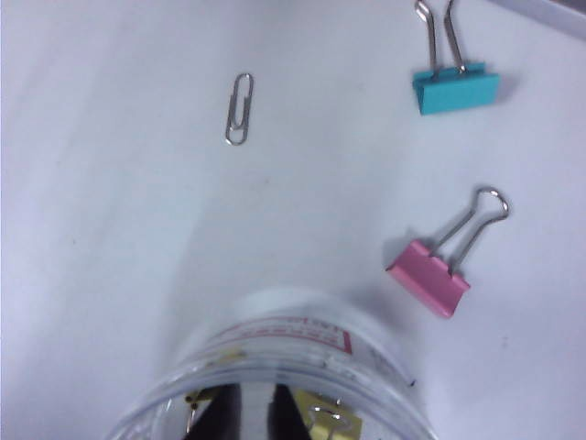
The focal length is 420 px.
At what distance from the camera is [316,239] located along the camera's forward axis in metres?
0.16

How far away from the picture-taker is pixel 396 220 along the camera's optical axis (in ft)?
0.51

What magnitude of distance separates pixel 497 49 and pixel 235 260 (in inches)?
4.94

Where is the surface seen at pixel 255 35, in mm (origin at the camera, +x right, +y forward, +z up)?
(-17, 163, 72)

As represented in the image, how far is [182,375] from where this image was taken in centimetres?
15.4

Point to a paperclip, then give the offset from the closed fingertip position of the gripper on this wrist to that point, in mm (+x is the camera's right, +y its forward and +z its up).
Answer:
[240,110], offset (-14, 67, 79)

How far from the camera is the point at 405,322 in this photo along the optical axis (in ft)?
0.50

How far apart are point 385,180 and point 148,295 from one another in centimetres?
10.1

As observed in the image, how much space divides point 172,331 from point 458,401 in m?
0.11

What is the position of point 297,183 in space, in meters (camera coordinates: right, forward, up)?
(0.000, 0.159, 0.013)

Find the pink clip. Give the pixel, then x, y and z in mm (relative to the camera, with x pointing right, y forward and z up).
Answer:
(430, 276), at (47, 147, -20)

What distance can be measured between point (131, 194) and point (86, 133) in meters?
0.03

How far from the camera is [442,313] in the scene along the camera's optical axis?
0.15 meters

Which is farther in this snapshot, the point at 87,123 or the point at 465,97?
the point at 87,123

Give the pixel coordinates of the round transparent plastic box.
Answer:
(276,368)

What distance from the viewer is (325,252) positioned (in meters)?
0.16

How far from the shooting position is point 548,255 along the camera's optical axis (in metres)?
0.15

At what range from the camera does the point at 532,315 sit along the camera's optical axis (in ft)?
0.49
